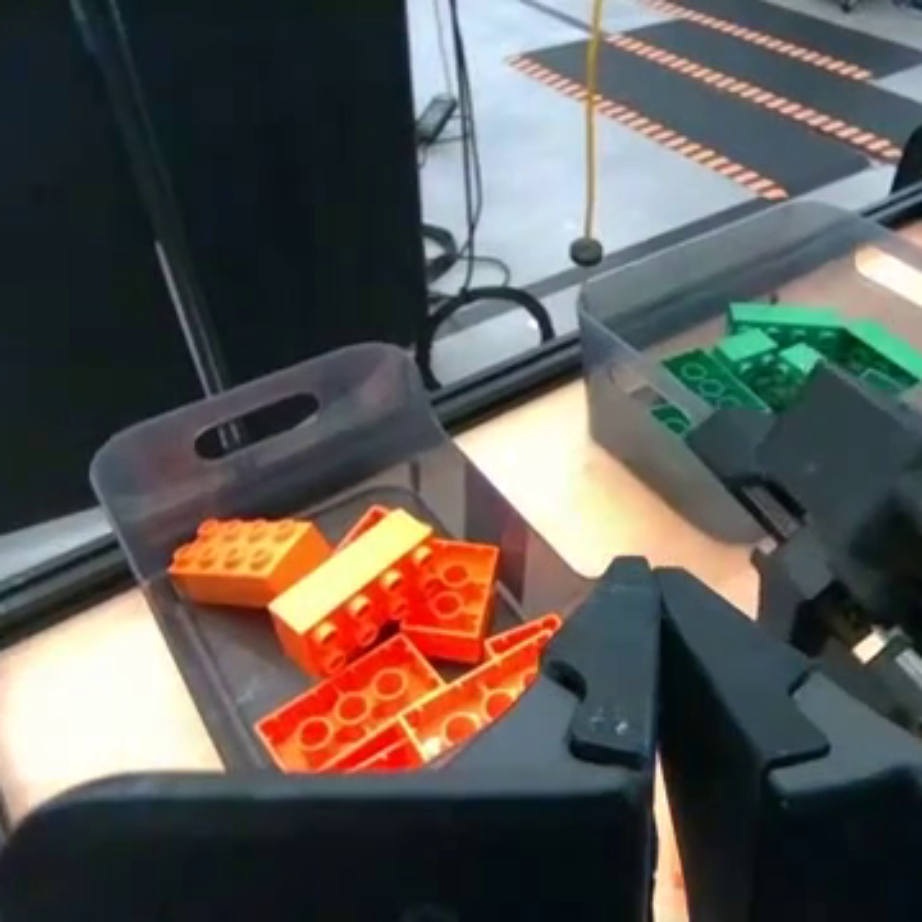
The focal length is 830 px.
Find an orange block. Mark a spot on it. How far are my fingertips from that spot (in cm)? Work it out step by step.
Where the fingertips would meet: pixel (644, 615), depth: about 11.0 cm
Orange block: pixel (244, 559), depth: about 33.8 cm
Ahead = object depth - fingertip depth = 33.8 - 11.0 = 22.8 cm
Right of the fingertips: about -14.2 cm
Down from the fingertips: about 1.7 cm
Total distance = sqrt(ahead^2 + right^2 + down^2) = sqrt(22.8^2 + (-14.2)^2 + 1.7^2) = 26.9 cm
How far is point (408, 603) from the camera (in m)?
0.33
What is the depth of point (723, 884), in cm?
7.1
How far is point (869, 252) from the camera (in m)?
0.48
